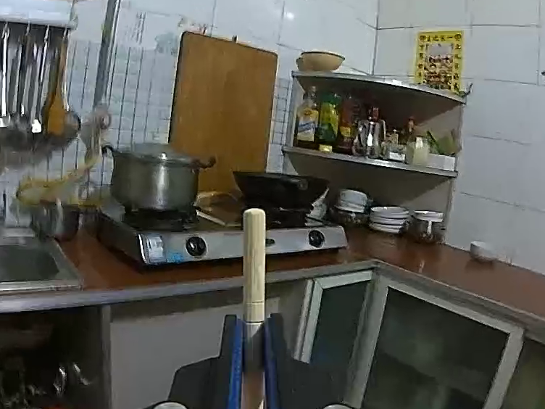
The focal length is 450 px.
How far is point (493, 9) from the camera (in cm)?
155.9
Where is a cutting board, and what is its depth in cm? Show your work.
Location: (222, 105)
Edge pixels: (213, 190), (230, 40)
Apparent size = sqrt((230 - 213)^2 + (190 - 40)^2) = 151 px
Actual size: about 56.4 cm
Distance from the camera = focal length * actual size / apparent size = 450 * 56.4 / 151 = 168.1 cm
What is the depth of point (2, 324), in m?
0.83
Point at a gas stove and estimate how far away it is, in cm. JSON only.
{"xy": [141, 236], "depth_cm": 100.2}
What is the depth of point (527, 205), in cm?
151.3
